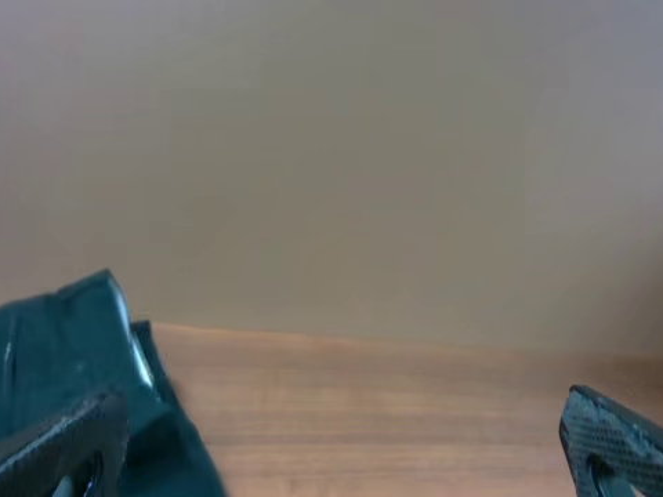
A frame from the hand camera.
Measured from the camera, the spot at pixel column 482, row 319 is 738 mm away.
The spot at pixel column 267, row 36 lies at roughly 541 mm from the camera.
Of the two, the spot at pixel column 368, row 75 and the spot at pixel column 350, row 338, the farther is the spot at pixel column 350, row 338.
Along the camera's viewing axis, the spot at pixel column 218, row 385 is 547 mm out.
